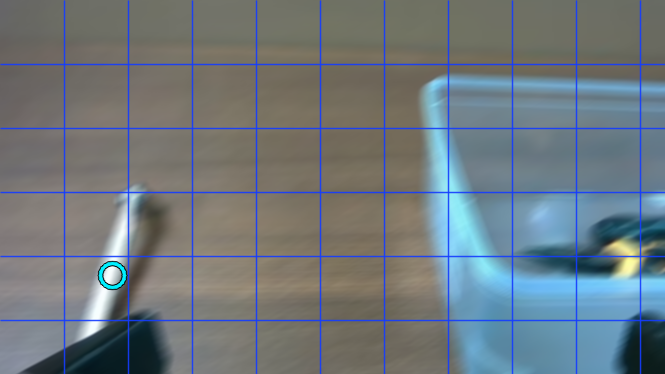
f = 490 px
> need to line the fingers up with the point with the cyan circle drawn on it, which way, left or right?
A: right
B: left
B
